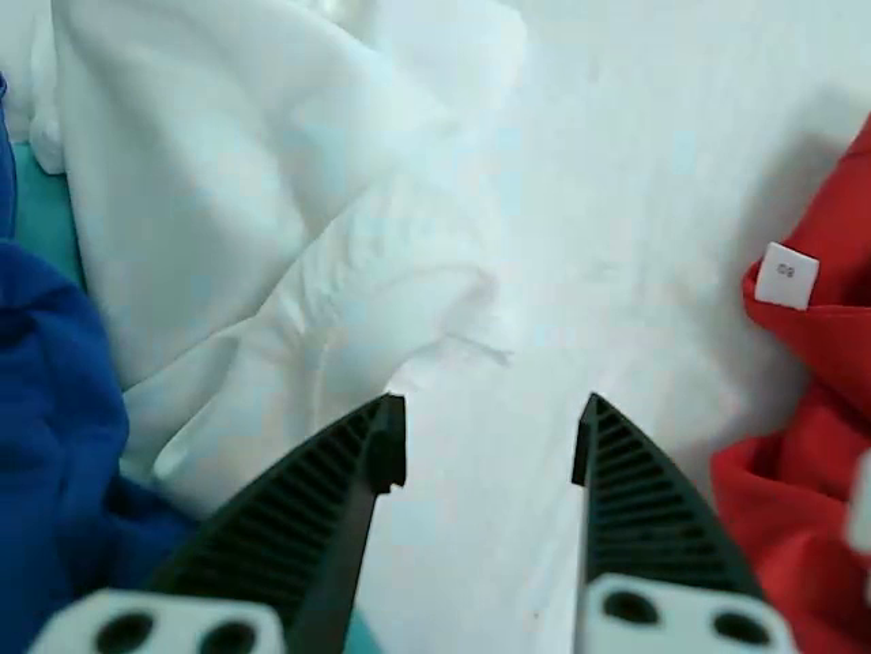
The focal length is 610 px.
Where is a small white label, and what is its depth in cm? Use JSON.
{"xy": [787, 275], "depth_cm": 18.1}
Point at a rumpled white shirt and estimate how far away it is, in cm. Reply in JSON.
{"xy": [272, 203], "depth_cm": 16.7}
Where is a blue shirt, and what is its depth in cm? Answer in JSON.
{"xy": [55, 409], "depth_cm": 15.8}
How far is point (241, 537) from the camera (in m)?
0.090
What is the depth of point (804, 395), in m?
0.191
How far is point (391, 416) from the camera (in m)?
0.123
